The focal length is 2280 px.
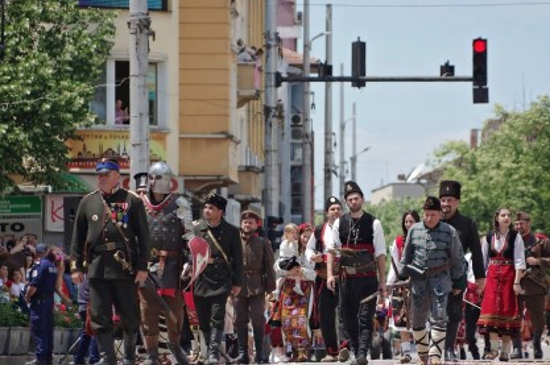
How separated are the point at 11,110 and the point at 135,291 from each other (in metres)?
26.1

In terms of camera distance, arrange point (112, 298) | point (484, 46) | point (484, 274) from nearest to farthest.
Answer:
point (112, 298)
point (484, 274)
point (484, 46)

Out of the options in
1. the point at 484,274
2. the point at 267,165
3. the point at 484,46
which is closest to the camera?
the point at 484,274

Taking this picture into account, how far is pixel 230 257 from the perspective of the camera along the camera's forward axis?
24.7m

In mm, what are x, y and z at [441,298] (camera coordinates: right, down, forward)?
(1655, 1156, 22648)

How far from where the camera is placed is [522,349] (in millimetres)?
29485

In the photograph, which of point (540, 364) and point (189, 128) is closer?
point (540, 364)

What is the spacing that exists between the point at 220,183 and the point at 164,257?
112 feet

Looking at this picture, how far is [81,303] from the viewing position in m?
27.1

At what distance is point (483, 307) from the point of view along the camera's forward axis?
2700 cm

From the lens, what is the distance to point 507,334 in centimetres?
2698

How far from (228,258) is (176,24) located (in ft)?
99.9

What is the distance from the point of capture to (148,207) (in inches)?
899

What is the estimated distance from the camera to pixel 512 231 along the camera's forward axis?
88.7ft

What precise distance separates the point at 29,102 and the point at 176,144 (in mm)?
9865

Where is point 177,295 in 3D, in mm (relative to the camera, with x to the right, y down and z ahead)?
(-998, 1160, 23274)

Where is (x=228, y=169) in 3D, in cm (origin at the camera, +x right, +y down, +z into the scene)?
(-115, -33, 5699)

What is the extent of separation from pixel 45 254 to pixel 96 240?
28.6 ft

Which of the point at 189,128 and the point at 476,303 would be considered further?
the point at 189,128

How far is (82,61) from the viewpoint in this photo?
1908 inches

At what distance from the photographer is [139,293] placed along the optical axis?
73.9 feet

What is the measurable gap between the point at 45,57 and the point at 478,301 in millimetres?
20269

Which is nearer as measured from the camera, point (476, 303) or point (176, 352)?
point (176, 352)
